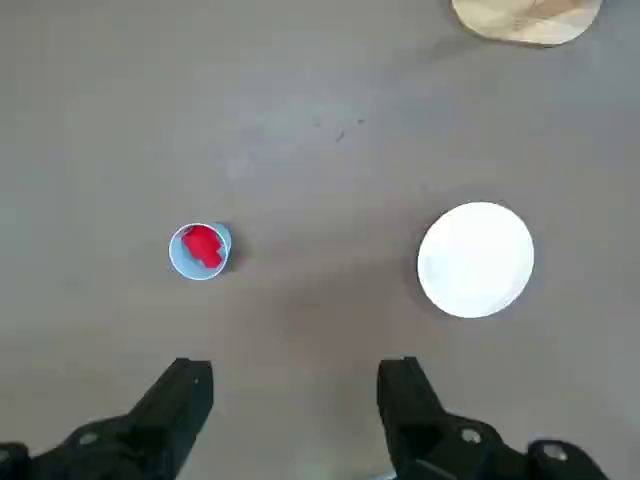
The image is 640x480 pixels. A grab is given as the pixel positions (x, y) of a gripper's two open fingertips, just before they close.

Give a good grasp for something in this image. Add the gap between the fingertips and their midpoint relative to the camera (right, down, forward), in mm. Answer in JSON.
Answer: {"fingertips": [[183, 223], [224, 271]], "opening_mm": 90, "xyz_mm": [-170, 6, 556]}

